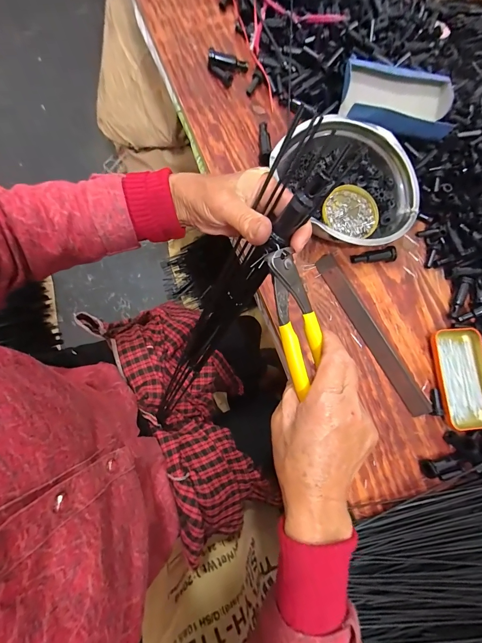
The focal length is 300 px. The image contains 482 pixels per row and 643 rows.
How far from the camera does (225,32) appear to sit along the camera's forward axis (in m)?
0.525

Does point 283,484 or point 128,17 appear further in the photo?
point 128,17

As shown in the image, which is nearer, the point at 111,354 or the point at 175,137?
the point at 111,354

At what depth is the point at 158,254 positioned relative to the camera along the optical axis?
1.252 meters

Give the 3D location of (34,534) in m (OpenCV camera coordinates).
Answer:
(-0.122, 0.126, 0.176)

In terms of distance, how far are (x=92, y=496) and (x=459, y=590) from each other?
45.6cm

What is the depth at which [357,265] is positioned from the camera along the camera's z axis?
0.472 m

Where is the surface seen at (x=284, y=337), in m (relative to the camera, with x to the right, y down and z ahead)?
(0.037, 0.013, 0.249)

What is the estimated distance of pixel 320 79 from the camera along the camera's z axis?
50.4cm

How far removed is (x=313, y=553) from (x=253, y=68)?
66.2cm

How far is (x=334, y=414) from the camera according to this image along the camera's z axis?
22.6 centimetres

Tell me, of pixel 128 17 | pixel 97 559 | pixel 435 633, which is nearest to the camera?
pixel 97 559

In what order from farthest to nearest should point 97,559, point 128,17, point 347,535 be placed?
point 128,17 > point 347,535 > point 97,559

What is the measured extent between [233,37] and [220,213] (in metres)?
0.491

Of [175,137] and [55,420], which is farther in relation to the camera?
[175,137]

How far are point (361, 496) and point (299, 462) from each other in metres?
0.249

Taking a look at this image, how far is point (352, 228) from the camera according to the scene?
44.9cm

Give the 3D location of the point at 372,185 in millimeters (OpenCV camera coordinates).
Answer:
(202, -209, 458)

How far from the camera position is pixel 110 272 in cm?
119.6

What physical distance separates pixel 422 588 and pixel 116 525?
0.389 m

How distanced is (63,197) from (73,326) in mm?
1002

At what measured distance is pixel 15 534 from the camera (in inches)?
6.50

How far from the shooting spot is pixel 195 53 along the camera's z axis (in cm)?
50.1
